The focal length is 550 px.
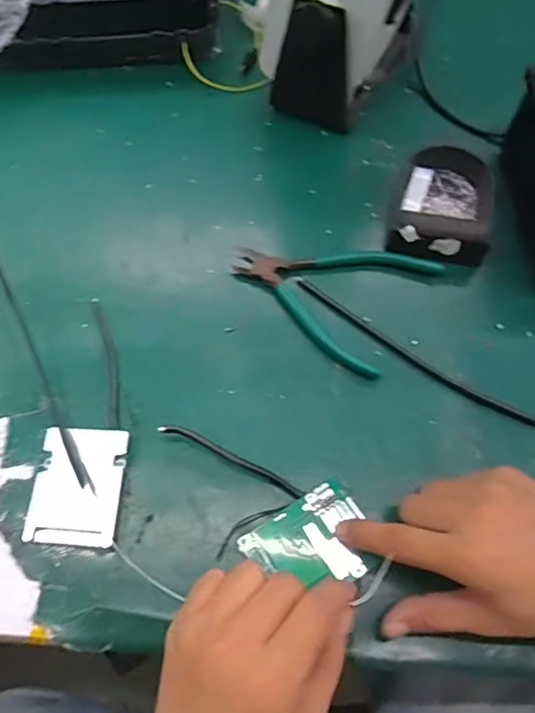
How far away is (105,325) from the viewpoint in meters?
0.441

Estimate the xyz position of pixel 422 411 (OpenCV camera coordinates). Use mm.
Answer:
(111, 40, 414)

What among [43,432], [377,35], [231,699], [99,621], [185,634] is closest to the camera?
[231,699]

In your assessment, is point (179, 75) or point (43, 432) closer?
point (43, 432)

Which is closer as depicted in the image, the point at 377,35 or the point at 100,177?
the point at 377,35

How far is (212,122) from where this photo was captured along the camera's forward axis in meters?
0.523

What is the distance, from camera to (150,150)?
51.6 centimetres

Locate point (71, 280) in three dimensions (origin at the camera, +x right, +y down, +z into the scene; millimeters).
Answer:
(-171, -67, 464)

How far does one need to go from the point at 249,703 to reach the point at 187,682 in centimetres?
3.7

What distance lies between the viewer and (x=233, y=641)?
0.887 feet

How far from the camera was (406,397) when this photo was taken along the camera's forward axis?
0.417 m

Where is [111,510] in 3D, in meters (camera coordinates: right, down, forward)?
(-0.108, 0.106, 0.372)

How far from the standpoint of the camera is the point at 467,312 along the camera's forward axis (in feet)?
1.474

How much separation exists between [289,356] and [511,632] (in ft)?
0.722

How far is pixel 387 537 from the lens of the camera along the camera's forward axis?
13.38 inches

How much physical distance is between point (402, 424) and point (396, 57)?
0.365m

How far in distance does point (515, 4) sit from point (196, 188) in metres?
0.466

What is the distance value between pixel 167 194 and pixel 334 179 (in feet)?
0.505

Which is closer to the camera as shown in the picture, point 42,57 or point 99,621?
point 99,621

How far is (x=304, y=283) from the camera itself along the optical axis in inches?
17.86

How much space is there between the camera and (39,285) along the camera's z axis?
460mm

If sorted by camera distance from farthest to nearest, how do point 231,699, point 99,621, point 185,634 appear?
point 99,621
point 185,634
point 231,699

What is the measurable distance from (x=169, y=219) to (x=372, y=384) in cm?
23.2
